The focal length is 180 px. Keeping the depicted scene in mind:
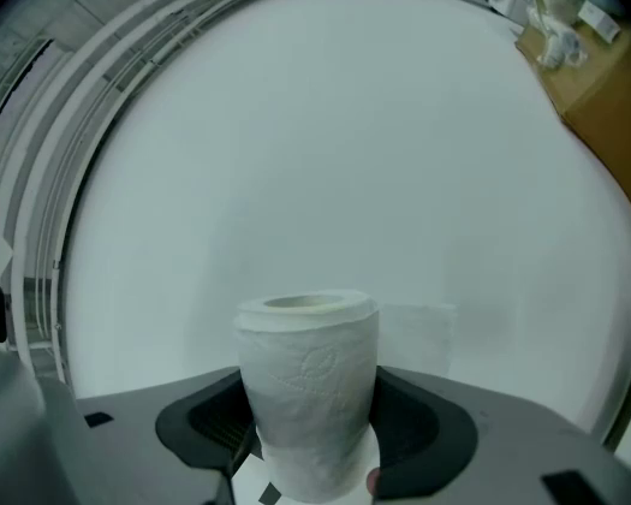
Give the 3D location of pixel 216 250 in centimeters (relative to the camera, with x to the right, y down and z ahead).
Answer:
(-15.6, -0.5, 26.5)

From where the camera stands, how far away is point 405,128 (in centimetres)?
25.8

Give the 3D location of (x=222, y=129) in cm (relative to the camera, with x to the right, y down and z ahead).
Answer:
(-18.5, -25.8, 31.5)

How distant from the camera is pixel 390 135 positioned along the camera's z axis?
0.259m

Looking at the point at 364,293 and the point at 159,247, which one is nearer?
the point at 364,293

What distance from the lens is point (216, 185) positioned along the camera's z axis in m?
0.289

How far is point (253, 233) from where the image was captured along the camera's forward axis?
260 millimetres

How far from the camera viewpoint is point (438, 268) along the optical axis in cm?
21.2

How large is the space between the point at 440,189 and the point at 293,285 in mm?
250

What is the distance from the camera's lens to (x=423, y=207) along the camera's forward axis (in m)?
0.229

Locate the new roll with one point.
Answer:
(309, 387)

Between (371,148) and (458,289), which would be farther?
(371,148)

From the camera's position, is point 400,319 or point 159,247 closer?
point 400,319

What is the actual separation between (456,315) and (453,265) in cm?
6.7

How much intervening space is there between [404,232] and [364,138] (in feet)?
0.533

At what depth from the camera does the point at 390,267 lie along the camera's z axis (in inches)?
8.70

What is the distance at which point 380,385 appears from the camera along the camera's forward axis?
0.077 metres

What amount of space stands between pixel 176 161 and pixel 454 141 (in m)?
0.540
